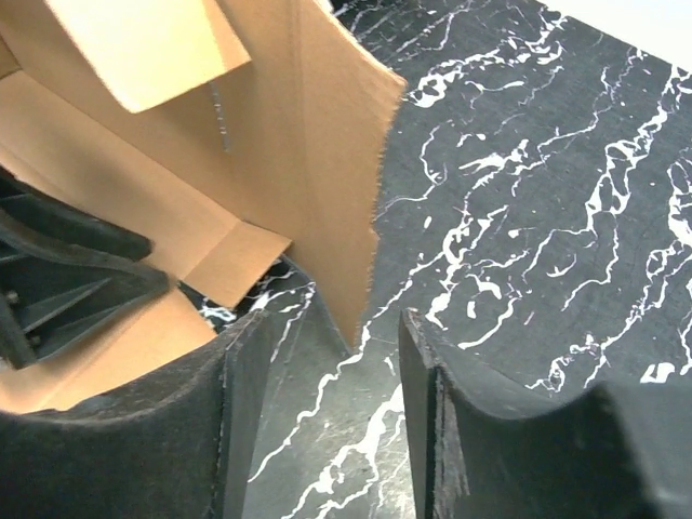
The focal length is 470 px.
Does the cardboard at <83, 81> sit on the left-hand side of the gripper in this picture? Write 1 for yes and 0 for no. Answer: 1
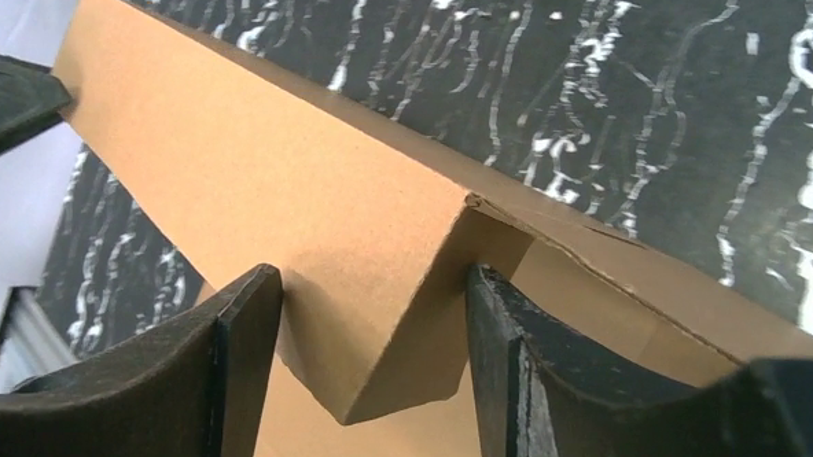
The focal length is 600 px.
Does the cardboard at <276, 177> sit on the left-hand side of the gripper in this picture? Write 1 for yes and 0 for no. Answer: 1
